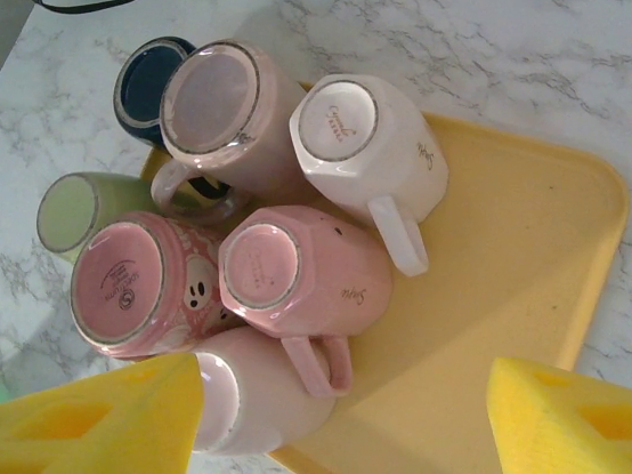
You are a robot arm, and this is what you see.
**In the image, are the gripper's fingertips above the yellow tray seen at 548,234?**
no

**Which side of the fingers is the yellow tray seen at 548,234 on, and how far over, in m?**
right by 0.13

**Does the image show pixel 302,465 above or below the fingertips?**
below

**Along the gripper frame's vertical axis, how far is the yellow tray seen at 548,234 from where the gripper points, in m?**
down by 0.07

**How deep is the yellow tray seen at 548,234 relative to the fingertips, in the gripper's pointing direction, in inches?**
7

